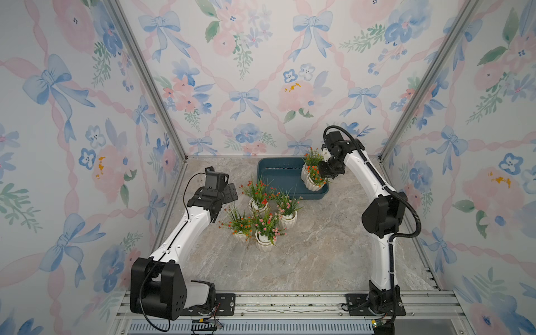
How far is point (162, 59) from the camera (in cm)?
85.5
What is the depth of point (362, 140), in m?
1.18
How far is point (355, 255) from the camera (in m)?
0.88
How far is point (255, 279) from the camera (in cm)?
81.8
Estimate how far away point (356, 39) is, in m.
0.81
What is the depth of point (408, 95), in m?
0.97
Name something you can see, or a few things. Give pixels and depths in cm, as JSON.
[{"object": "teal plastic storage box", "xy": [283, 174], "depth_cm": 115.3}]
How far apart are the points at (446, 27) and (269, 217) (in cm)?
96.2
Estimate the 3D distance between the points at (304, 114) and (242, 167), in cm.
43.9
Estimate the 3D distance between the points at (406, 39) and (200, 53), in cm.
80.8
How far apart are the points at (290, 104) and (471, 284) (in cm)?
98.2
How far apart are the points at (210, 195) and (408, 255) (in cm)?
85.0
